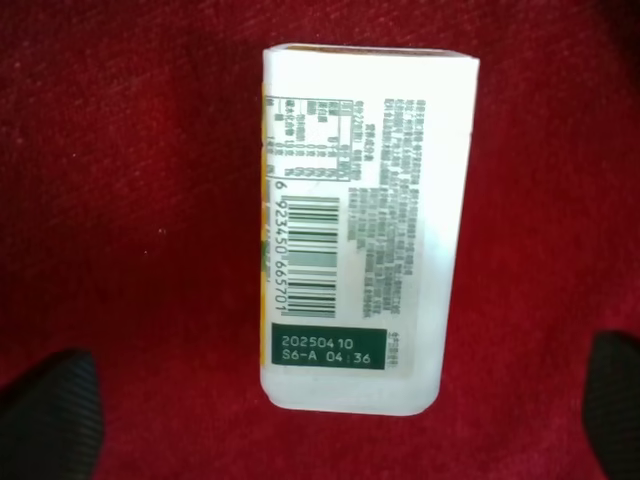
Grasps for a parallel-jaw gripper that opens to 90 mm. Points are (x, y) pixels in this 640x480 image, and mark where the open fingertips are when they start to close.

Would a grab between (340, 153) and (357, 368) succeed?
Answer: No

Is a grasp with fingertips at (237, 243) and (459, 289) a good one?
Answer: Yes

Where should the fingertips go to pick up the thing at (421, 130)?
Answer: [[228, 209], [479, 220]]

